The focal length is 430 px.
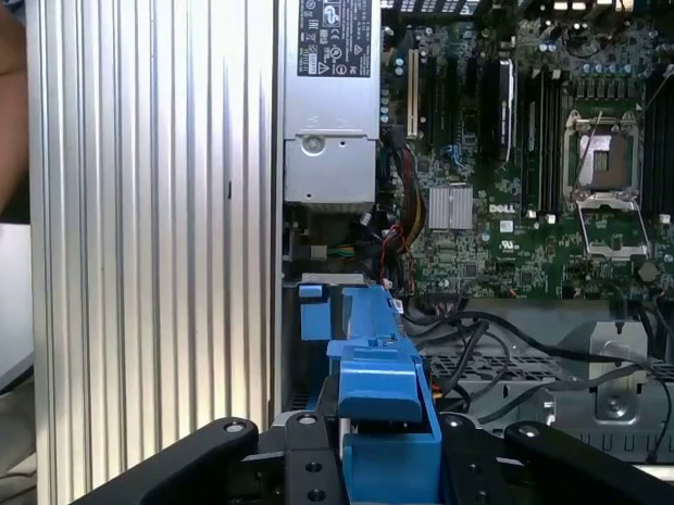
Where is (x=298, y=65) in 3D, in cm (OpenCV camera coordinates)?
(-2.6, -12.8, 29.5)

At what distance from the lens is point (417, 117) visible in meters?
0.43

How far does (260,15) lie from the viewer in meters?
0.46

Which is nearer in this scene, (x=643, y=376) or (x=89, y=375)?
(x=643, y=376)

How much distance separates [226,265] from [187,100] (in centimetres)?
18.2

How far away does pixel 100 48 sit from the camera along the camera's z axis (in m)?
0.46

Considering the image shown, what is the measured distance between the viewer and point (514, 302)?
45.6cm

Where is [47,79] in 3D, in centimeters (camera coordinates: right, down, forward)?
(-31.5, -18.8, 46.4)

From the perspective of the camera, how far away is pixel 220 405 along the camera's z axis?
46.2 cm

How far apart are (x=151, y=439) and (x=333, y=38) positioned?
434 mm

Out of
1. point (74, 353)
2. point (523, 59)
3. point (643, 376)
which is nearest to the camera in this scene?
point (643, 376)

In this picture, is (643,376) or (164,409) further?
(164,409)

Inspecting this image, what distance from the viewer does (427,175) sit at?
440mm

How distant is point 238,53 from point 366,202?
0.27 meters

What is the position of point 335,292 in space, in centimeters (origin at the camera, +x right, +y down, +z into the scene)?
(-0.1, 2.9, 31.3)

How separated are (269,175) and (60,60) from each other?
260 mm

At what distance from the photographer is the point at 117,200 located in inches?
18.15

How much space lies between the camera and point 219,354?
1.519 feet

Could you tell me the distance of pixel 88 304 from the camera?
459 mm

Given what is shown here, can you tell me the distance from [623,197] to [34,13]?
2.142 ft

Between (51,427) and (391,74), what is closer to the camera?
(391,74)

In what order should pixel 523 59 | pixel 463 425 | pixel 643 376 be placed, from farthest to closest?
pixel 523 59, pixel 643 376, pixel 463 425

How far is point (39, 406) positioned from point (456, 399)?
0.44 m
